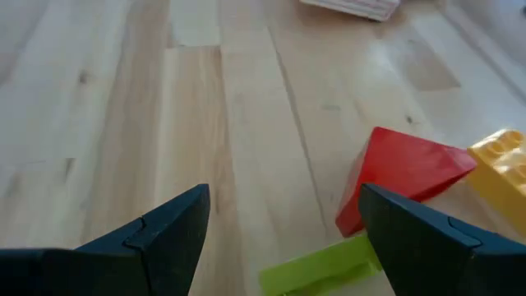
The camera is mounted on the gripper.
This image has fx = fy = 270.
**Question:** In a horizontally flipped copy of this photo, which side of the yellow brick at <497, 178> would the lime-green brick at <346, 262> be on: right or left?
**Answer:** right

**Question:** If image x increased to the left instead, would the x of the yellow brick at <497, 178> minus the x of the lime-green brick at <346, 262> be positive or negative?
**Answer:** negative

